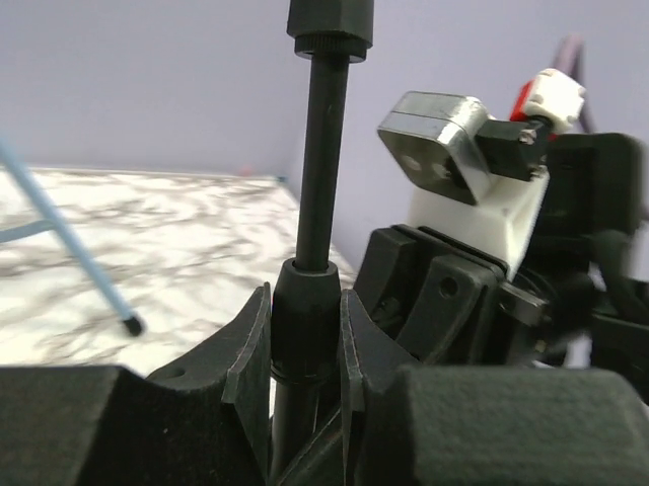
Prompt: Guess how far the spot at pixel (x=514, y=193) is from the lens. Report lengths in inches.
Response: 6.2 inches.

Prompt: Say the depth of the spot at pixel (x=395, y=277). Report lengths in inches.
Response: 6.9 inches.

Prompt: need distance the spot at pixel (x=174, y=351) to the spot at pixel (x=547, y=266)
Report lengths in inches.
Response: 15.7 inches.

